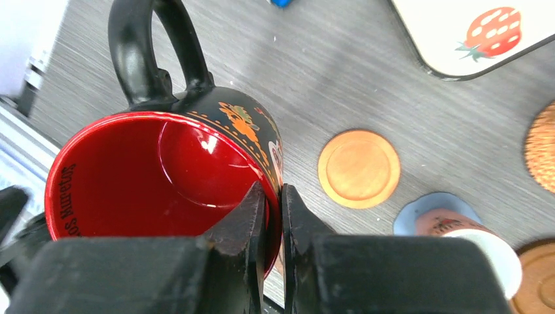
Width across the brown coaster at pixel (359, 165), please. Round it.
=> Best guess: 0.09 m.
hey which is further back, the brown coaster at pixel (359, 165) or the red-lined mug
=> The brown coaster is further away.
